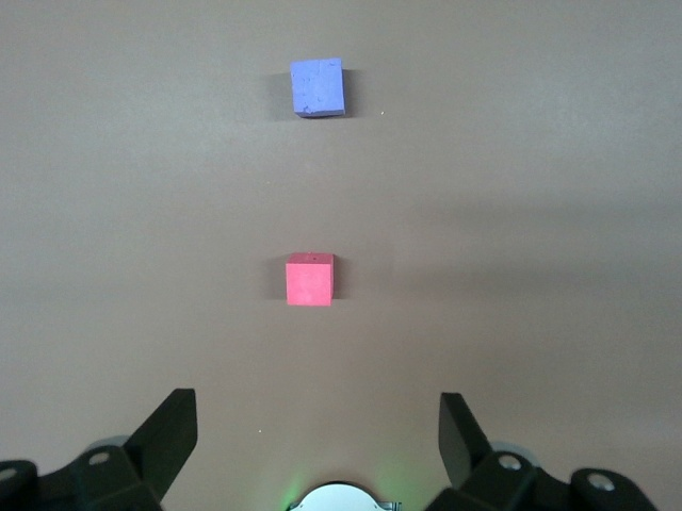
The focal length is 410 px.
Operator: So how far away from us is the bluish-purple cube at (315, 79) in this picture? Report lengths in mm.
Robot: ~494 millimetres
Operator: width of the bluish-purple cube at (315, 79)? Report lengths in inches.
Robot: ~2.4 inches
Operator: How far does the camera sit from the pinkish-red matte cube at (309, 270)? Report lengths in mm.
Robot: ~549 millimetres
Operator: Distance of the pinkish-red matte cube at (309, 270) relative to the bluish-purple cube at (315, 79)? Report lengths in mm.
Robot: ~238 millimetres
